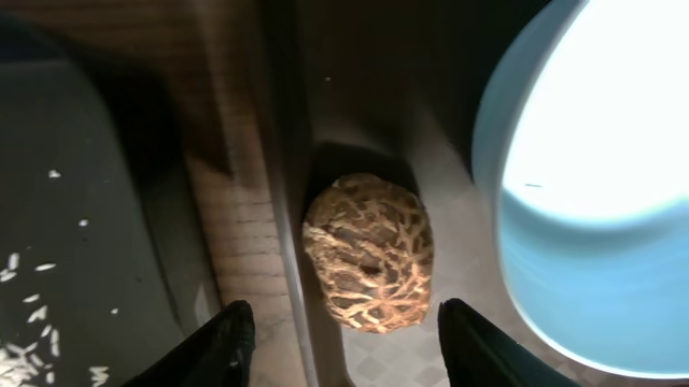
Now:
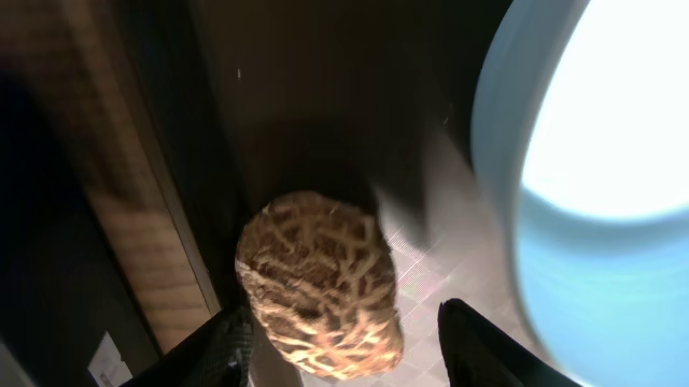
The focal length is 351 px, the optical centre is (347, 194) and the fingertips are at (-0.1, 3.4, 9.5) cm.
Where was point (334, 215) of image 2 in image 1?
[391, 190]
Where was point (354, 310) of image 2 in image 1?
[409, 264]
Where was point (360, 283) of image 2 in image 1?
[414, 242]
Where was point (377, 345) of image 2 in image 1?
[421, 295]
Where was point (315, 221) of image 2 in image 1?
[379, 194]
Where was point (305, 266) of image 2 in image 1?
[372, 229]
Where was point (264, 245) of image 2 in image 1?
[339, 212]
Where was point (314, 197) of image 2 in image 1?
[373, 176]
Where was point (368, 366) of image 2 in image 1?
[408, 316]
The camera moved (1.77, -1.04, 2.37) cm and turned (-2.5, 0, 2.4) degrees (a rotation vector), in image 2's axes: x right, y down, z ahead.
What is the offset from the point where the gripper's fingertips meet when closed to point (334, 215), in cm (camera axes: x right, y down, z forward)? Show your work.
In image 1: (391, 190)
Lens distortion: small
With the camera's turn undone = (391, 190) rotated by (2.5, 0, -2.4) degrees = (391, 173)
Disparity in x = 391 - 334 = 57 px
Pixels from centre = 391 - 347 = 44 px
Depth = (focal length · move right - pixels from centre · move ahead) / disparity = (351 · 1.77 - 44 · 2.37) / 57 = (621.27 - 104.28) / 57 = 516.99 / 57 = 9.1 cm
Right of the camera = (x - centre x) · depth / focal length = (334 - 347) · 9.1 / 351 = -0.3 cm
Down from the camera = (y - centre y) · depth / focal length = (215 - 194) · 9.1 / 351 = 0.5 cm
From the fingertips = (right, down, depth) - fingertips = (-0.3, 0.5, 9.1) - (-0.1, 3.4, 9.5) = (-0.2, -2.9, -0.4) cm
Between the fingers? no
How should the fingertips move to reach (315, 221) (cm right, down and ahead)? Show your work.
In image 1: (379, 194)
Lens distortion: small
With the camera's turn undone = (379, 194) rotated by (2.5, 0, -2.4) degrees = (379, 177)
Disparity in x = 379 - 315 = 64 px
Pixels from centre = 379 - 347 = 32 px
Depth = (focal length · move right - pixels from centre · move ahead) / disparity = (351 · 1.77 - 32 · 2.37) / 64 = (621.27 - 75.84) / 64 = 545.43 / 64 = 8.5 cm
Right of the camera = (x - centre x) · depth / focal length = (315 - 347) · 8.5 / 351 = -0.8 cm
Down from the camera = (y - centre y) · depth / focal length = (221 - 194) · 8.5 / 351 = 0.7 cm
From the fingertips = (right, down, depth) - fingertips = (-0.8, 0.7, 8.5) - (-0.1, 3.4, 9.5) = (-0.7, -2.7, -1.0) cm
Between the fingers? no
